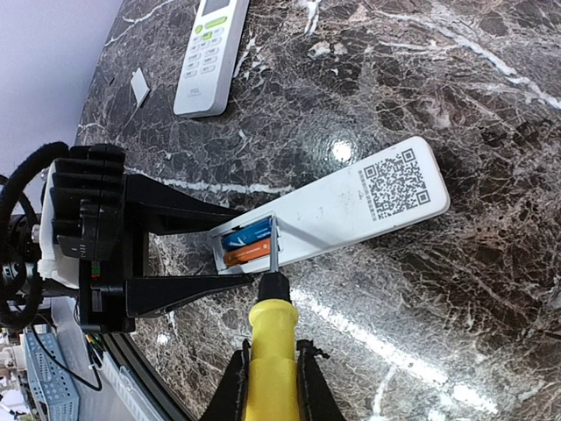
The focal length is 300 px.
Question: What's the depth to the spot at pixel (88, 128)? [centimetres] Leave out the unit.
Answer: 43.6

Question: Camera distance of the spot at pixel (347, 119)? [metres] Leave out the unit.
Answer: 0.165

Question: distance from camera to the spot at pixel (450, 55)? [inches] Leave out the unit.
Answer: 5.0

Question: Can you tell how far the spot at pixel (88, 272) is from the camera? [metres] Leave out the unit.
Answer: 0.140

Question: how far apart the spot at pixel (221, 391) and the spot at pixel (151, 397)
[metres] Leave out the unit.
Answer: 0.304

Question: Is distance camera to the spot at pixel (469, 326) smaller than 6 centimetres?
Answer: No.

